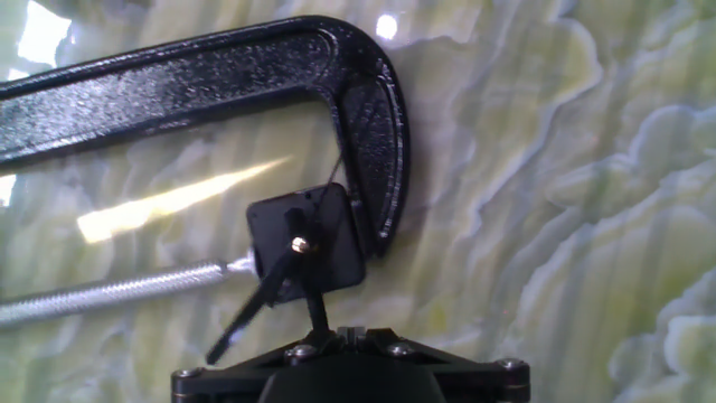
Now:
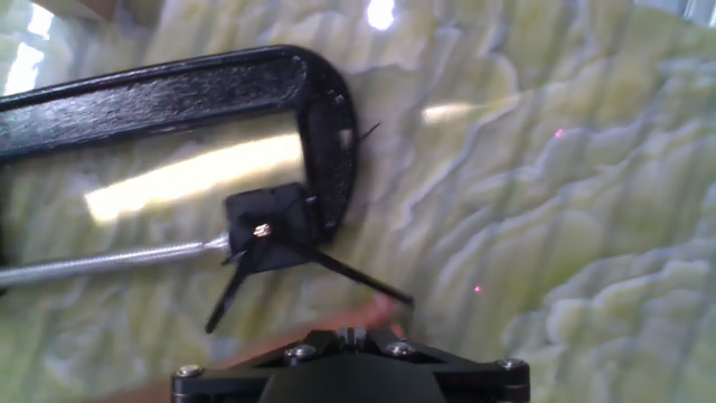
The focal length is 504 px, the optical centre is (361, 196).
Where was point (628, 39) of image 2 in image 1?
out of view
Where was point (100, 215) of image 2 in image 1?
[91, 236]
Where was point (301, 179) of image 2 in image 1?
[341, 179]
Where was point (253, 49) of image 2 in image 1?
[275, 22]
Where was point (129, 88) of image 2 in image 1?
[119, 77]
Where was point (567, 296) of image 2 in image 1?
[684, 312]
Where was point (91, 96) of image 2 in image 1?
[72, 89]
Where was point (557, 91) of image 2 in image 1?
[647, 62]
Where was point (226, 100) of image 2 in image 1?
[241, 86]
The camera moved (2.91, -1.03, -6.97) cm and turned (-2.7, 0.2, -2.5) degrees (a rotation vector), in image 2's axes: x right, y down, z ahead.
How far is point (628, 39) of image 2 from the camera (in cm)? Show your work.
Same point in image 1: out of view, so can't triangulate
Depth by eye: about 35.0 cm
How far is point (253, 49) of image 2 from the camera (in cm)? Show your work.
Same point in image 1: (275, 22)
Lens distortion: small
Without the rotation = (275, 22) rotated by (2.7, -0.2, 2.5) degrees = (280, -9)
Parallax in y = -9 - 49 = -58 px
Pixels from centre = -9 - 196 = -205 px
Depth = (focal length * move down - pixels from centre * move ahead) / parallax = (504 * (-1.03) - (-205) * (-6.97)) / (-58) = (-519.12 - 1428.85) / (-58) = -1947.97 / (-58) = 33.6 cm
